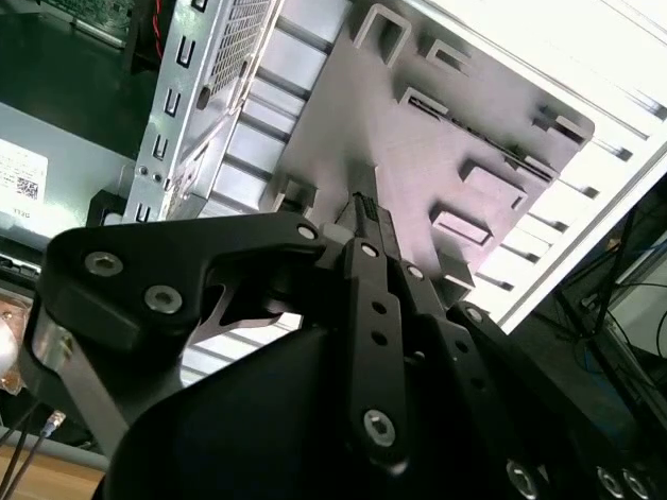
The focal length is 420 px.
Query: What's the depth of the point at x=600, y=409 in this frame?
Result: 1.733 meters
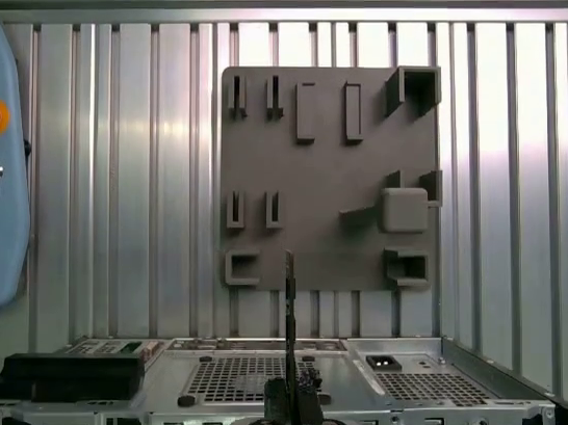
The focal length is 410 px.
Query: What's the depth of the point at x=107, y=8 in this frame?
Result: 0.410 meters
